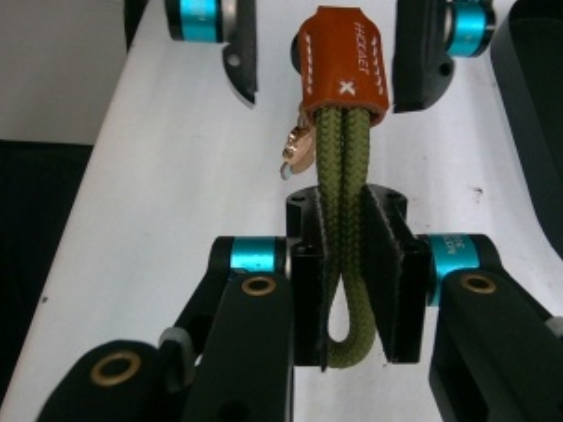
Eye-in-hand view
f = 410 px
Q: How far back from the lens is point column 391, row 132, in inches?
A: Roughly 11.6 in
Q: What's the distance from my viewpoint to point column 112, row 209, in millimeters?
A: Roughly 244 mm
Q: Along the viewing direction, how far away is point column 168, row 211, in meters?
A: Roughly 0.247 m
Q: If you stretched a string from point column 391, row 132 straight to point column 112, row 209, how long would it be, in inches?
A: Roughly 7.7 in
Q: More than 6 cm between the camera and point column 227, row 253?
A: Yes
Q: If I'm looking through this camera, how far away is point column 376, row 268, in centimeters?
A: Roughly 9.0 cm
